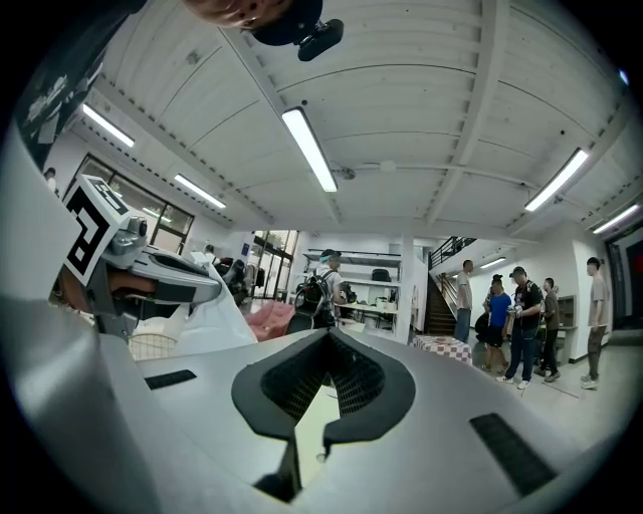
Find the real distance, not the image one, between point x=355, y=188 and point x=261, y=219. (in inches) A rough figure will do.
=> 99 inches
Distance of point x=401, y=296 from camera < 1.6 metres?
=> no
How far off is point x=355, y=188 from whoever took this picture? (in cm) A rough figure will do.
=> 238 centimetres
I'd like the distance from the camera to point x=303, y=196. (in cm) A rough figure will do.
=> 281 centimetres
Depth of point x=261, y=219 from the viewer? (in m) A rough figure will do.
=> 3.65 metres
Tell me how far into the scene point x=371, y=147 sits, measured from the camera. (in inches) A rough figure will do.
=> 62 inches
